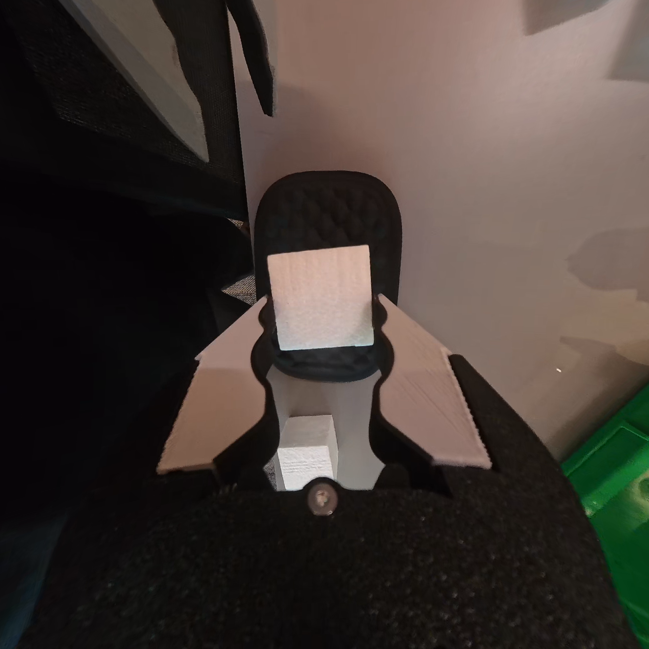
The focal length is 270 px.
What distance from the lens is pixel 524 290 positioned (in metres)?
0.238

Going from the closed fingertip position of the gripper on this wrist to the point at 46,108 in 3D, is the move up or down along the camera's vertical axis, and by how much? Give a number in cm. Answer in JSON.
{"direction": "up", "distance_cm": 8.5}

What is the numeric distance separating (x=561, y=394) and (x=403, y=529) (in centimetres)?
30.0

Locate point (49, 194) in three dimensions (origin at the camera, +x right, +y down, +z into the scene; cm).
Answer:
(-14.2, -6.7, 14.1)

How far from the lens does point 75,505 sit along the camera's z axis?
0.150m

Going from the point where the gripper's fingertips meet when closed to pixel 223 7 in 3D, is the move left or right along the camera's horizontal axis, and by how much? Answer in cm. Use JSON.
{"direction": "left", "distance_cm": 7.7}

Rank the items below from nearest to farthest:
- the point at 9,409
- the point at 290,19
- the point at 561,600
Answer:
the point at 561,600 → the point at 9,409 → the point at 290,19

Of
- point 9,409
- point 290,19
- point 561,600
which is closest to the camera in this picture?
point 561,600

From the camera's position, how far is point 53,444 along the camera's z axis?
13.7cm

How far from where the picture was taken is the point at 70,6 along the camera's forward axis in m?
0.079

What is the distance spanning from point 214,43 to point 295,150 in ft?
0.316

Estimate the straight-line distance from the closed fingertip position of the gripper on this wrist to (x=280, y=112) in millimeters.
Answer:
177

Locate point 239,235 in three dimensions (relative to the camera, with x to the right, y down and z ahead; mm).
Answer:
(-130, -135, 413)

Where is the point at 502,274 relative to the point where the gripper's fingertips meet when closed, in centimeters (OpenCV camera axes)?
(15.5, -2.9, 8.4)

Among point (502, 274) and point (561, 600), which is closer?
point (561, 600)

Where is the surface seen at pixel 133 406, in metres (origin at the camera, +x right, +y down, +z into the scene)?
(-0.120, 0.051, 0.171)

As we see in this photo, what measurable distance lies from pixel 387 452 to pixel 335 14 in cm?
29.3

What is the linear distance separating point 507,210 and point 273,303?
213 millimetres

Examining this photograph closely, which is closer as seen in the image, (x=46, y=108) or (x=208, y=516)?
(x=208, y=516)

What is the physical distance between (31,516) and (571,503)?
0.216m

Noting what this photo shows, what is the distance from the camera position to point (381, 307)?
4.81 inches

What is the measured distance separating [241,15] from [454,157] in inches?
6.89

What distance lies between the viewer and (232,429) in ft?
0.225

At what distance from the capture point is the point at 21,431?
4.82 inches

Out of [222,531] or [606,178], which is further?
[606,178]

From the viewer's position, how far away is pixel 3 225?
0.404ft

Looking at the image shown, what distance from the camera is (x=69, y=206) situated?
5.91 inches
